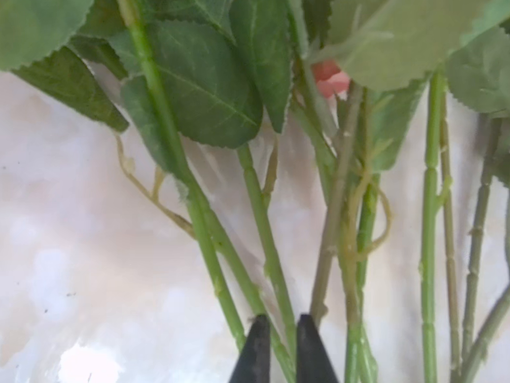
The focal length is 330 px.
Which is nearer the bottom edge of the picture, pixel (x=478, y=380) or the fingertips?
pixel (x=478, y=380)
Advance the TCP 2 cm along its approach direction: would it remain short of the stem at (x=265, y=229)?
yes
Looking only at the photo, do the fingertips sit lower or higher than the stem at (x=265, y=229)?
lower
